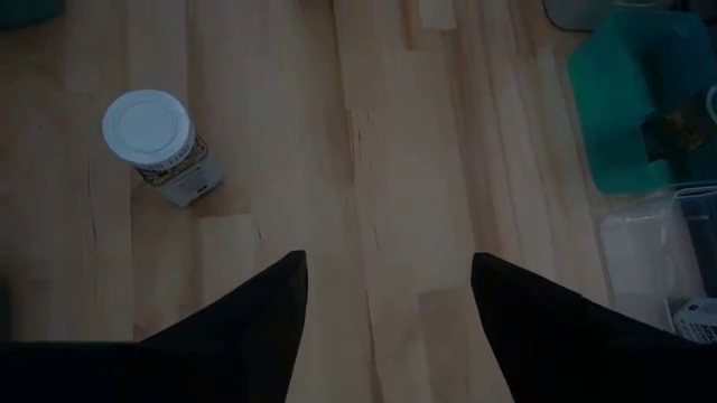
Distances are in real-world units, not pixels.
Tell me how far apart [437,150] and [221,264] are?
0.736 ft

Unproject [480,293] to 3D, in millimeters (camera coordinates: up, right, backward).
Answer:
(-25, 33, -101)

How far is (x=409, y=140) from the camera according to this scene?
0.356 metres

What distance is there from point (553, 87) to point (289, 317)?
43.2 cm

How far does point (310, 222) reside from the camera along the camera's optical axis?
0.319 m

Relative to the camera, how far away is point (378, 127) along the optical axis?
0.351 meters

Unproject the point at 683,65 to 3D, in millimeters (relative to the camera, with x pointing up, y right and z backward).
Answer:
(154, 362, -405)

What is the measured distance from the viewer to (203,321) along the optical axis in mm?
65

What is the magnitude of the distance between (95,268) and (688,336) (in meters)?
0.542

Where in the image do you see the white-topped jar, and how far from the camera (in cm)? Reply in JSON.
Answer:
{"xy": [151, 141], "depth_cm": 19.9}

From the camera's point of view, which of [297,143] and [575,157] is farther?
[575,157]

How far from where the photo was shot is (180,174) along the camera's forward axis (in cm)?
23.1

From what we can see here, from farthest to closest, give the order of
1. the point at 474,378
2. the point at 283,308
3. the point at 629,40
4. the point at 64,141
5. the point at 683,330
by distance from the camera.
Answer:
1. the point at 629,40
2. the point at 683,330
3. the point at 474,378
4. the point at 64,141
5. the point at 283,308

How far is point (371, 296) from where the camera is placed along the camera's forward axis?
12.54 inches

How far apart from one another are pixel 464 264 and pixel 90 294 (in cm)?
30.9

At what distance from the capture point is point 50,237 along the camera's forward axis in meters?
0.271

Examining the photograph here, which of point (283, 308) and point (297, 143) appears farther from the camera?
point (297, 143)

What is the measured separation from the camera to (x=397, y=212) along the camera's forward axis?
0.339 metres
